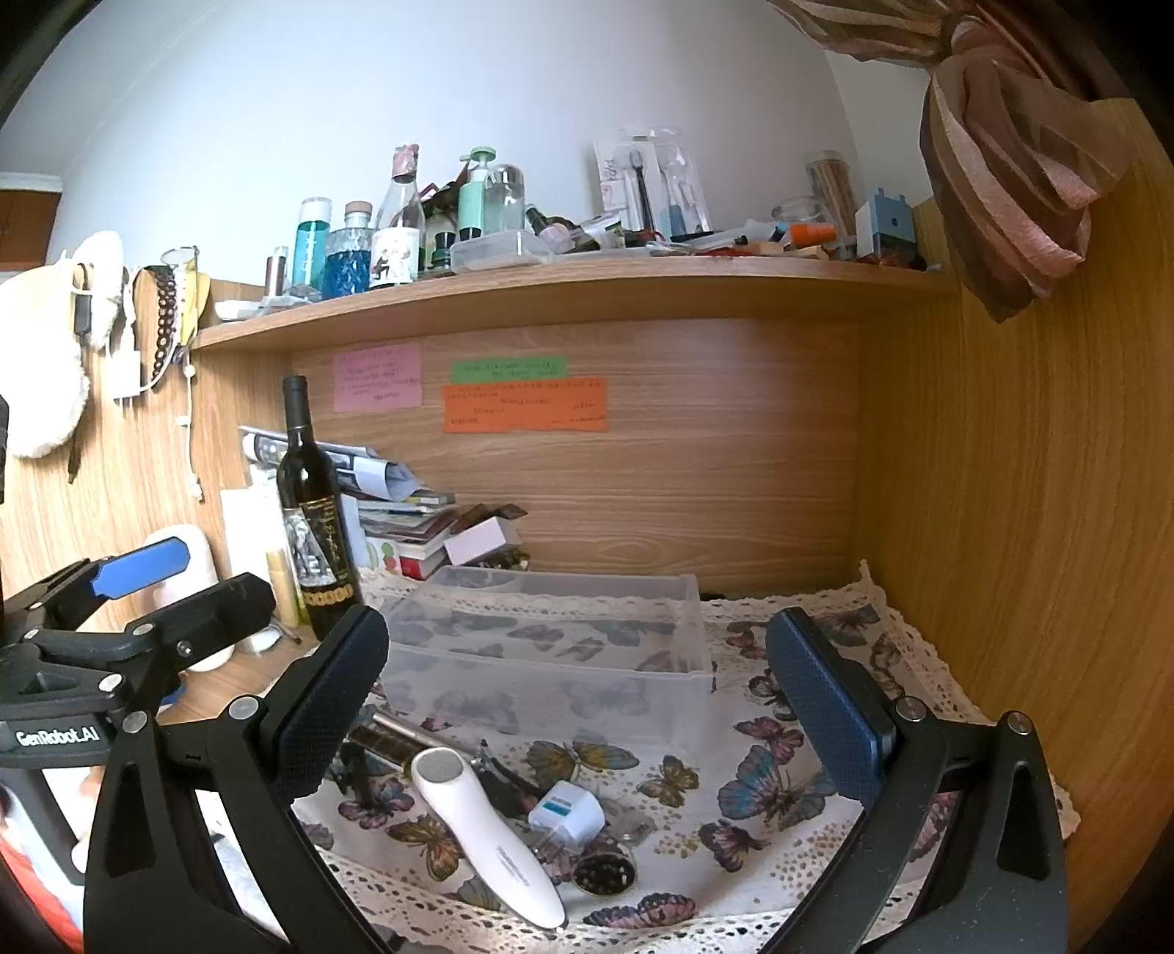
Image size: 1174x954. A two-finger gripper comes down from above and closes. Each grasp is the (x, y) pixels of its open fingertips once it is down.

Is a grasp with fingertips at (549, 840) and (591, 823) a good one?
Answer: No

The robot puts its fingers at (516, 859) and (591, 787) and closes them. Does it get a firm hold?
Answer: Yes

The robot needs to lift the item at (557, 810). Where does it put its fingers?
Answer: [[511, 831], [621, 823]]

